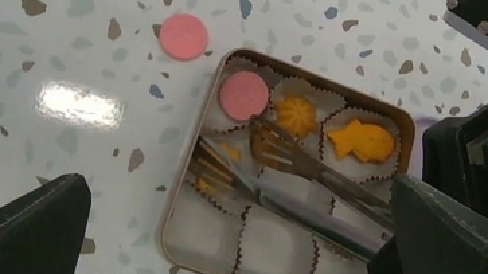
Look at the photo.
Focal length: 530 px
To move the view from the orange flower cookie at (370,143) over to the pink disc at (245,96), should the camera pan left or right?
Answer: left
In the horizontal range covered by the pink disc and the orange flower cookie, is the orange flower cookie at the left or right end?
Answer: right
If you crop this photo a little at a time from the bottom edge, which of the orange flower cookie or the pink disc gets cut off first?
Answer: the orange flower cookie
